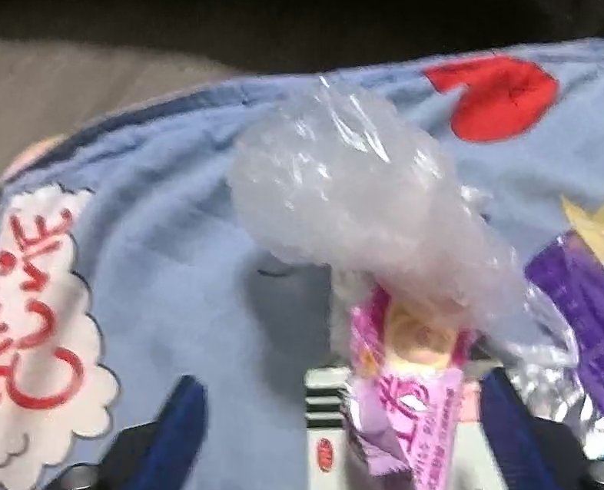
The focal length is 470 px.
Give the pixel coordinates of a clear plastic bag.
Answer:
[366,183]

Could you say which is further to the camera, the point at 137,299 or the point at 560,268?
the point at 137,299

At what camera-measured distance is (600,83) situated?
0.262 m

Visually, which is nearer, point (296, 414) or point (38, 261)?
point (296, 414)

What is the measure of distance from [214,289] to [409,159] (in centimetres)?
10.9

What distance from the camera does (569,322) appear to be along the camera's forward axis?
175 mm

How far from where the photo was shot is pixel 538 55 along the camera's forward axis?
0.266 m

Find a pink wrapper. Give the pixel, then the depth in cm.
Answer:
[406, 413], 13.2 cm

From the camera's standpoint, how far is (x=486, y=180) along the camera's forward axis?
226 millimetres

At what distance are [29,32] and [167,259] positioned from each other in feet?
2.699

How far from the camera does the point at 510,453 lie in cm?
8.6

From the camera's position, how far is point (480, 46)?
25.27 inches

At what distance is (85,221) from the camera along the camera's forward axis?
0.206 metres

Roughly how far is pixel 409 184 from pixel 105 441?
0.494 ft

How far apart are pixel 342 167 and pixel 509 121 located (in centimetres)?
16.8

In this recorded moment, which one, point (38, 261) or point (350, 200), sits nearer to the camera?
point (350, 200)

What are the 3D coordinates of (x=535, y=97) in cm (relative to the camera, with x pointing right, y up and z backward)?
(13.9, 9.1, -25.2)

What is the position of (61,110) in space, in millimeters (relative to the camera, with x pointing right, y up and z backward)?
(-357, 197, -615)

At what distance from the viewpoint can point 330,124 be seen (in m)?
0.128
